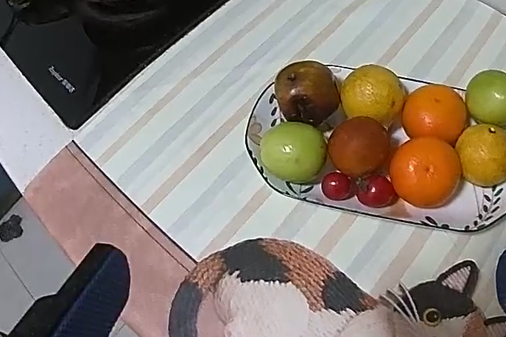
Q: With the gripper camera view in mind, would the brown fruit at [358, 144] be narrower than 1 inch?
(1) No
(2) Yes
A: 1
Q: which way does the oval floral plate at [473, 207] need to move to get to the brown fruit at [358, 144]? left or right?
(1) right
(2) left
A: 2
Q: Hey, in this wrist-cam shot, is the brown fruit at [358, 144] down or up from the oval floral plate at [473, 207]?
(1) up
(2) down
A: 1
